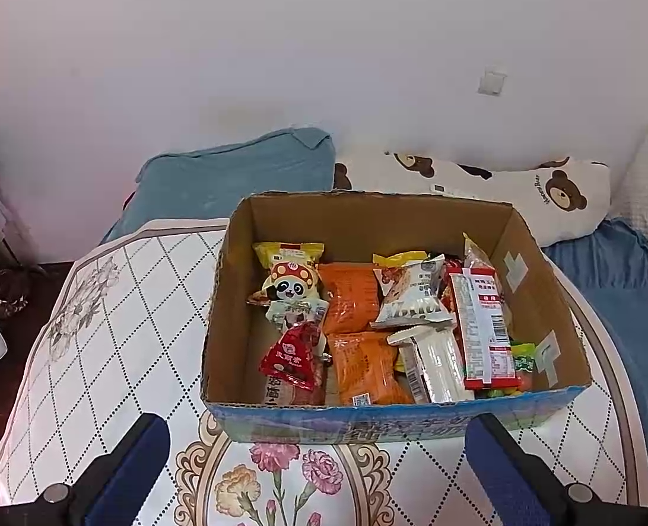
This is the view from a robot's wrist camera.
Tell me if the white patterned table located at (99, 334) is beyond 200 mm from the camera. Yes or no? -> yes
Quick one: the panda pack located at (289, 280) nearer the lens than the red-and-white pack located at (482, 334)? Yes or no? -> no
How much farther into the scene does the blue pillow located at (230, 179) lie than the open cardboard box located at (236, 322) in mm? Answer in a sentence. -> Depth difference is 790 mm.
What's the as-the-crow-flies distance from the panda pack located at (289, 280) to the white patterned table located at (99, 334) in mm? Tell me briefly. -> Around 257 mm.
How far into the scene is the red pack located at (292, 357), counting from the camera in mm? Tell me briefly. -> Roughly 324 mm from the viewpoint.
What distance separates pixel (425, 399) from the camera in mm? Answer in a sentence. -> It's 314 mm away.
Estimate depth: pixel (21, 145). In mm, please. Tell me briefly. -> Looks like 1136 mm.
